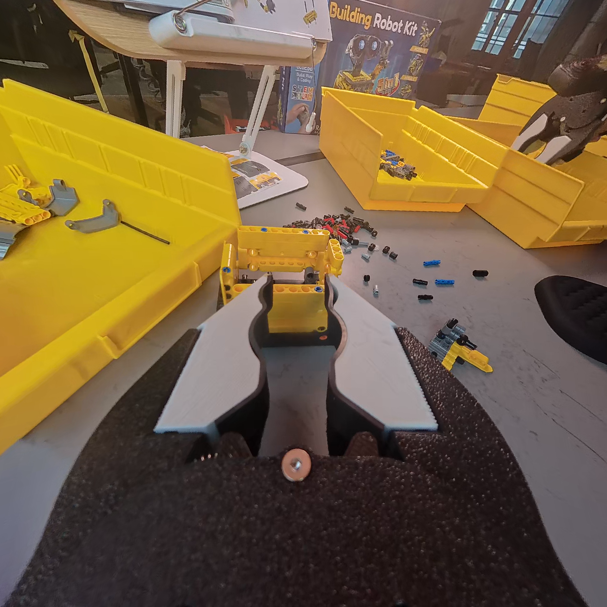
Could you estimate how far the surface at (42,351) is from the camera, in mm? 129 mm
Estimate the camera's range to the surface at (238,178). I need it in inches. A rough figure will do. 15 in
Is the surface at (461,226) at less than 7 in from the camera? no
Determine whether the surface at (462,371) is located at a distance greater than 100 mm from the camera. yes
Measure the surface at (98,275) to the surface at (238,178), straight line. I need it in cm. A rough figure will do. 24 cm
